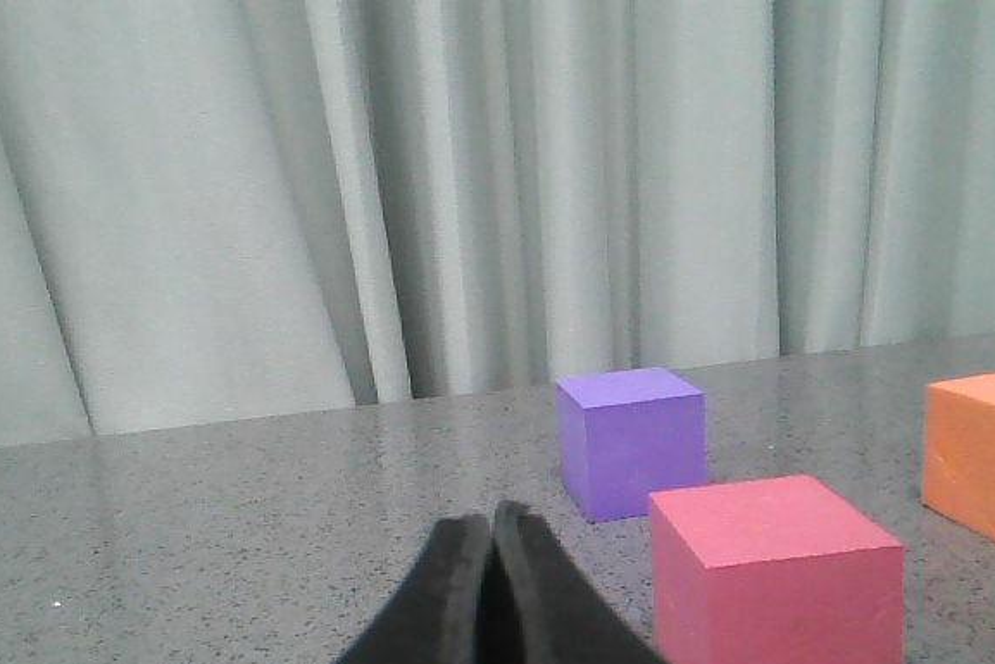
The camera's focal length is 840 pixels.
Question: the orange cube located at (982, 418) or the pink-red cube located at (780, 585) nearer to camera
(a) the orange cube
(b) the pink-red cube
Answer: (b)

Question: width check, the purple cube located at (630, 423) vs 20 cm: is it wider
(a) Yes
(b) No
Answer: (b)

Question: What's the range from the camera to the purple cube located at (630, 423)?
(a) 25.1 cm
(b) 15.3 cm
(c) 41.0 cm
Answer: (c)

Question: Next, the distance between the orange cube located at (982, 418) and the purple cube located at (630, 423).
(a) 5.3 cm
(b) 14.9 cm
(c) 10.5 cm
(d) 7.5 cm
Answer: (b)

